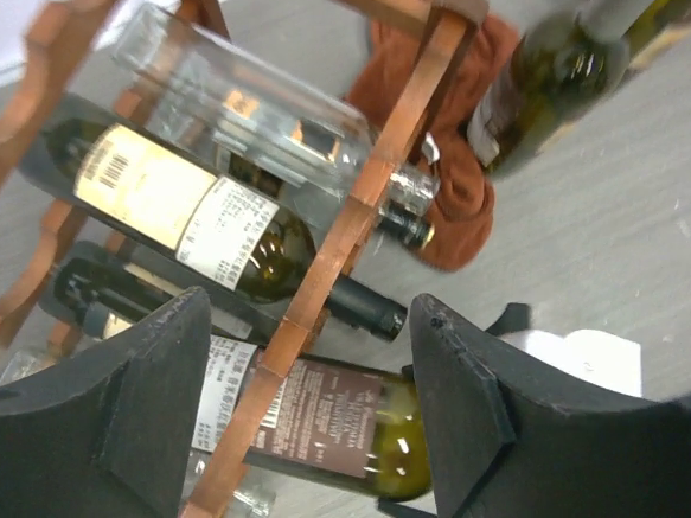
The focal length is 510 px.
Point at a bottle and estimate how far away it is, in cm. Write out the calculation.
Position in the image: (562, 72)
Edges: (551, 15), (615, 87)
Size in the image = √((615 − 551)² + (87 − 15)²) = 96 px
Real size ≈ 6.7 cm
Depth = focal length × real size ÷ size in the image = 510 × 6.7 ÷ 96 = 35.6 cm
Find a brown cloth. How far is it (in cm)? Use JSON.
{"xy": [461, 212], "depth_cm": 49.0}
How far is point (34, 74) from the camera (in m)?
0.295
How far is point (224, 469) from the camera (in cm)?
25.4
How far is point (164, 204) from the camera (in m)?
0.336
